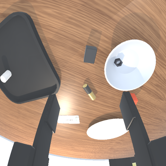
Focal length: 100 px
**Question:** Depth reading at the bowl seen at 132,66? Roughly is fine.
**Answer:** 0.22 m.

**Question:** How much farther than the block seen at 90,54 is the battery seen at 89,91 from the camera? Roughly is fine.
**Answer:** 0.07 m.

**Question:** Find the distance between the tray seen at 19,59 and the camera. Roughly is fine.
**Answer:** 0.21 m.

